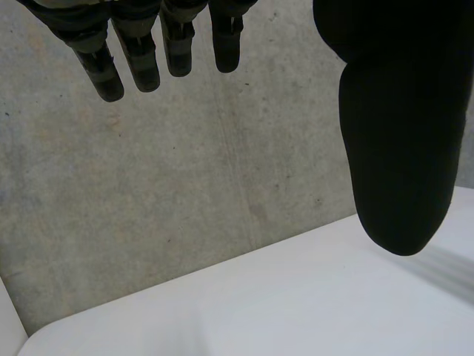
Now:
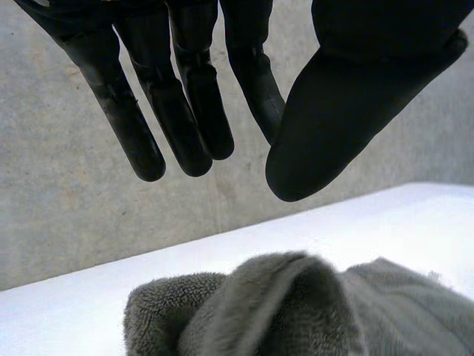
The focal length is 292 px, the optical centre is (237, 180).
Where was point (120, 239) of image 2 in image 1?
[168, 263]
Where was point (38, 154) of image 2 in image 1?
[93, 198]
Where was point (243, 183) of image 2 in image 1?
[273, 203]
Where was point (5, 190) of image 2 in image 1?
[70, 231]
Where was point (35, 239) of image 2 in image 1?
[99, 269]
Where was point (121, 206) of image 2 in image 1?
[166, 235]
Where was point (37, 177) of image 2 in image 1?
[94, 217]
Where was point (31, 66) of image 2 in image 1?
[79, 122]
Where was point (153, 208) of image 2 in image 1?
[194, 233]
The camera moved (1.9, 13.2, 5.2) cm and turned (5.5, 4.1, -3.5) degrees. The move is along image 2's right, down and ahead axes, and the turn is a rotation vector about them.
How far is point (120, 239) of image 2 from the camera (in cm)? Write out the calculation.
Match in image 1: (168, 263)
Lens distortion: small
With the camera's turn undone = (168, 263) rotated by (-5.5, -4.1, 3.5) degrees = (137, 291)
Disparity in y = 291 − 239 = 52 px
Pixels from centre = 291 − 180 = 111 px
Depth = (focal length × move down − pixels from centre × move ahead) / disparity = (292 × 13.2 − 111 × 5.2) / 52 = (3854.4 − 577.2) / 52 = 3277.2 / 52 = 63.0 cm
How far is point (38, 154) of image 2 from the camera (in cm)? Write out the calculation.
Match in image 1: (93, 198)
Lens distortion: small
With the camera's turn undone = (93, 198) rotated by (-5.5, -4.1, 3.5) degrees = (63, 218)
Disparity in y = 218 − 154 = 64 px
Pixels from centre = 218 − 180 = 38 px
Depth = (focal length × move down − pixels from centre × move ahead) / disparity = (292 × 13.2 − 38 × 5.2) / 64 = (3854.4 − 197.6) / 64 = 3656.8 / 64 = 57.1 cm
